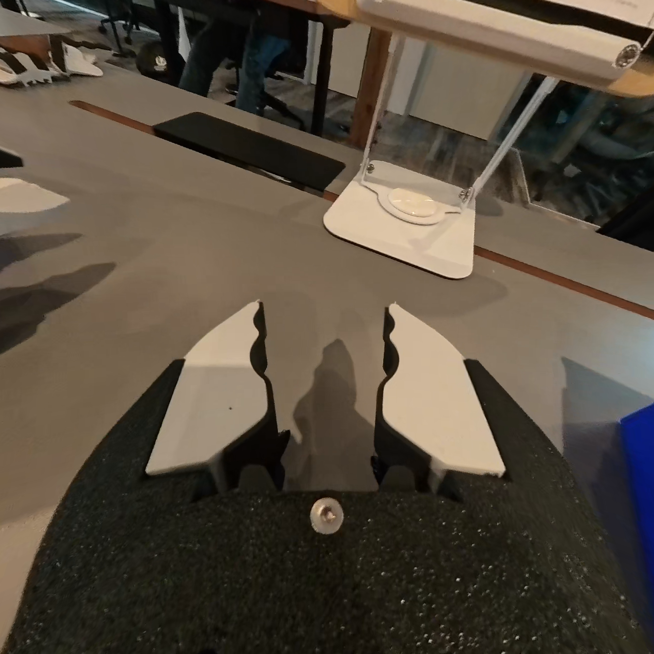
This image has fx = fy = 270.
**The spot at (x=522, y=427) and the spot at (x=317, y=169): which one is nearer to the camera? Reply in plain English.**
That would be the spot at (x=522, y=427).

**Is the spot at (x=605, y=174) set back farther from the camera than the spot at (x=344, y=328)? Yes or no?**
Yes.

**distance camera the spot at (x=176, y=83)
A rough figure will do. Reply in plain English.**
The depth is 1.84 metres.

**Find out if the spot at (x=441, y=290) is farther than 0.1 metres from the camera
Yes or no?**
Yes.

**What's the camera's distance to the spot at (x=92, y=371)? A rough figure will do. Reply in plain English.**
0.17 metres or so.

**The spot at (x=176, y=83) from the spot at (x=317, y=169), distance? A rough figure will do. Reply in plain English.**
roughly 2.26 metres

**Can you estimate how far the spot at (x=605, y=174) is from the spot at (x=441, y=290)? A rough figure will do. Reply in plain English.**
approx 2.79 metres

